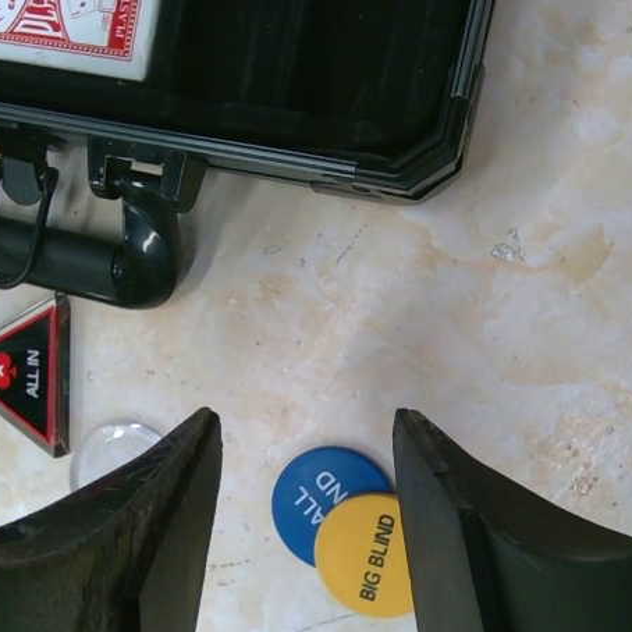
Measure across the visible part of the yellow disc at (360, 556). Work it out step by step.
Real size ≈ 4.5 cm
Opposite edges: (352, 498), (369, 615)
Apparent size = √((369 − 352)² + (615 − 498)²) = 118 px
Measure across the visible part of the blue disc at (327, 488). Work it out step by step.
Real size ≈ 4.6 cm
Opposite edges: (279, 534), (363, 456)
Apparent size = √((363 − 279)² + (534 − 456)²) = 115 px
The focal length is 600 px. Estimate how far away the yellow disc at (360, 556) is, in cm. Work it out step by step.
Distance = focal length × real size / apparent size = 600 × 4.5 / 118 = 22.9 cm
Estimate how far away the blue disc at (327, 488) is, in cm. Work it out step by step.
Distance = focal length × real size / apparent size = 600 × 4.6 / 115 = 24.0 cm
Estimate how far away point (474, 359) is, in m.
0.219
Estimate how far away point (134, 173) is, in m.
0.200
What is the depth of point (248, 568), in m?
0.244
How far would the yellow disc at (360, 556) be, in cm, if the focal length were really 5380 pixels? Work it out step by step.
Distance = focal length × real size / apparent size = 5380 × 4.5 / 118 = 205.2 cm
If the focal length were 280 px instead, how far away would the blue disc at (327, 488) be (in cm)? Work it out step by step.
Distance = focal length × real size / apparent size = 280 × 4.6 / 115 = 11.2 cm
